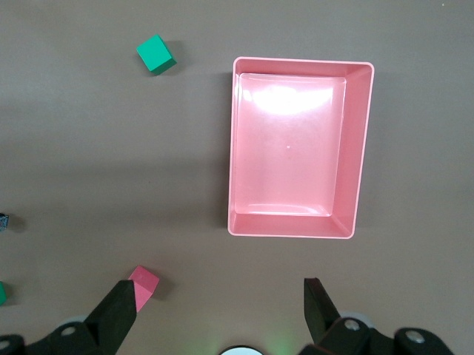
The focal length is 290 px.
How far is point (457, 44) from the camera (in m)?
0.561
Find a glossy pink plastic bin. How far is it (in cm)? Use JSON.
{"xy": [300, 111], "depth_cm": 58.8}
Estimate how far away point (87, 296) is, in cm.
68.4
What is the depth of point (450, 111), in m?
0.588
